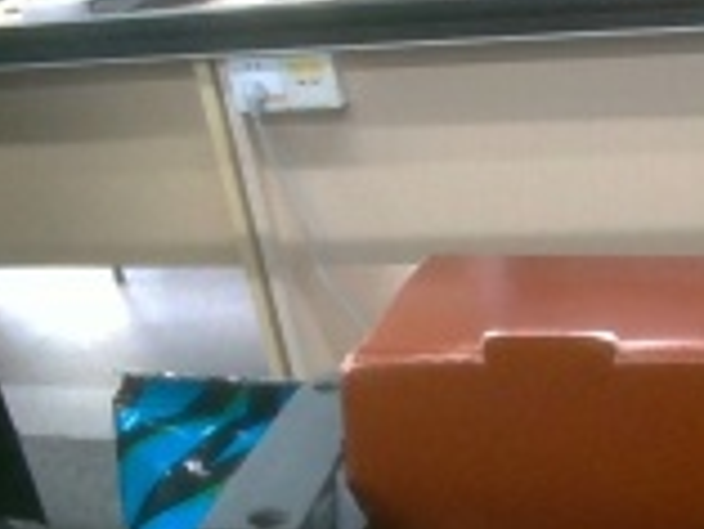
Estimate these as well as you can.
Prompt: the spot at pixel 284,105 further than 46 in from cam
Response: Yes.

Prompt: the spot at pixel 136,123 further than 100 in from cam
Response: No.

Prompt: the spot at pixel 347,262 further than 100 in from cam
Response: No.

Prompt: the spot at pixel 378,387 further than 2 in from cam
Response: Yes.

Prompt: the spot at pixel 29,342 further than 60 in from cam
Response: Yes.

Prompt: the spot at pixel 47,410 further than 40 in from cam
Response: Yes.

